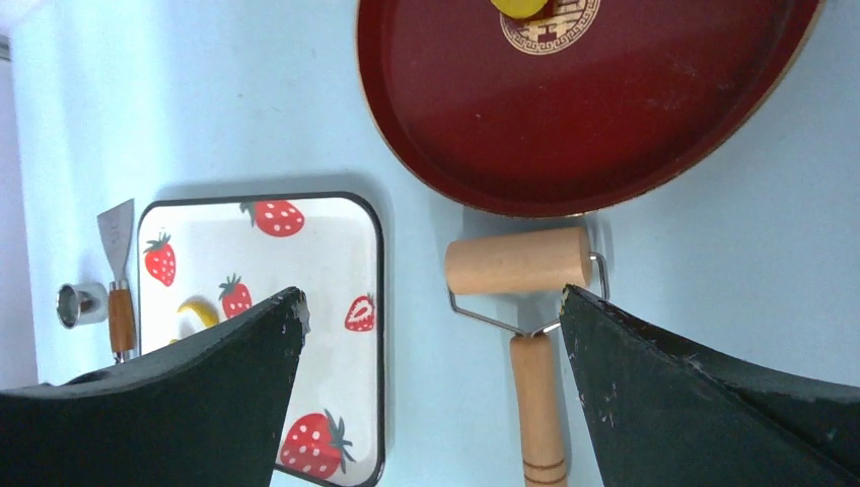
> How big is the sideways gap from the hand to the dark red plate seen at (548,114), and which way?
8.0 centimetres right
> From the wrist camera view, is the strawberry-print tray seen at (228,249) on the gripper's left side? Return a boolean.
true
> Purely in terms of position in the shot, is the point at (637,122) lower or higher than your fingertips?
higher
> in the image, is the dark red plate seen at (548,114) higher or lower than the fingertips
higher
